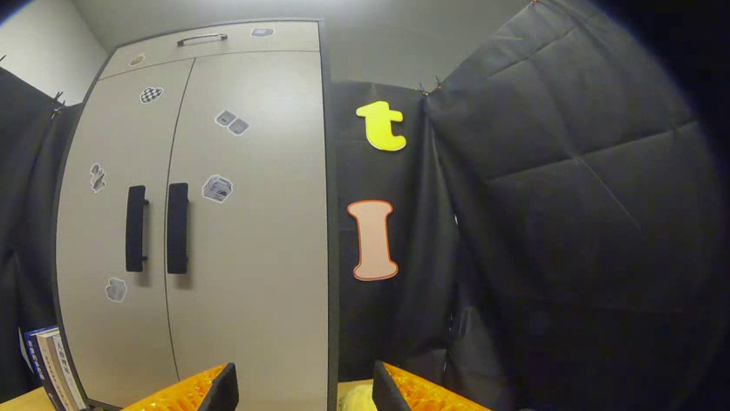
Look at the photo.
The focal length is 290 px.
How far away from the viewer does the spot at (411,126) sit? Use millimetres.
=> 1221 millimetres.
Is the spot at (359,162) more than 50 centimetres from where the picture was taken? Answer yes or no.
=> Yes.
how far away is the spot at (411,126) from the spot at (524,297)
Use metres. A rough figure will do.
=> 0.90 metres.
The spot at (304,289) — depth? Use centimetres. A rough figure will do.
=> 37 centimetres.
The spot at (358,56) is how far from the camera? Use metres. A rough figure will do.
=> 1.34 metres.
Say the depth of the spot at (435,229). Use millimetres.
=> 1079 millimetres.
